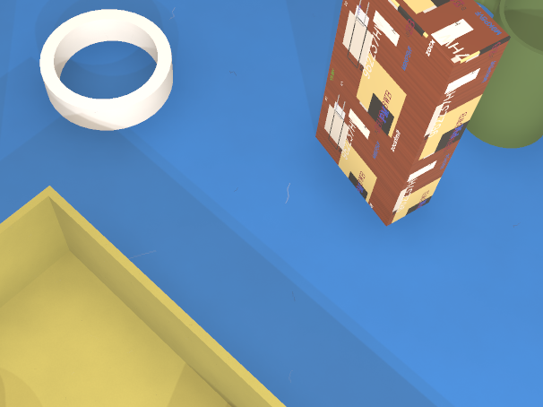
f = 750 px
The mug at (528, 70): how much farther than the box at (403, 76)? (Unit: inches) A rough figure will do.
3
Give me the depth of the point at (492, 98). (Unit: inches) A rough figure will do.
21
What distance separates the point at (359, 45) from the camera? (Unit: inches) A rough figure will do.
18
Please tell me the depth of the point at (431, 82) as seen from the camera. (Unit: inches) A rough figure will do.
16
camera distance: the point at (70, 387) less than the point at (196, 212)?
yes
